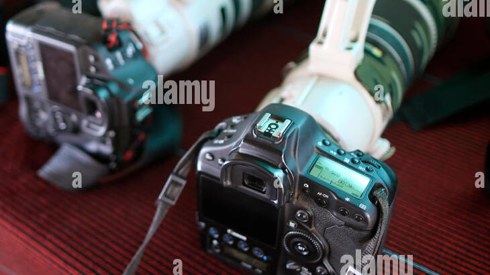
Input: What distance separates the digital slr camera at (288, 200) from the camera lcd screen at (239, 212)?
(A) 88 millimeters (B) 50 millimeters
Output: B
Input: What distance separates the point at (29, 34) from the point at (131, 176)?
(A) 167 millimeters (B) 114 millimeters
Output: A
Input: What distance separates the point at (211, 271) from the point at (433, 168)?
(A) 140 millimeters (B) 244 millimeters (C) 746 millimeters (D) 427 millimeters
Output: B
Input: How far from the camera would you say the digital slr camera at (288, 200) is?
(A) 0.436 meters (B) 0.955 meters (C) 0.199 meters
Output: A
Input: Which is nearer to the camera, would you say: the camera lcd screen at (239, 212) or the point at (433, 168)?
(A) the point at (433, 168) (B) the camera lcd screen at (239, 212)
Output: B
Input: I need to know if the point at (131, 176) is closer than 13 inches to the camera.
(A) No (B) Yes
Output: A
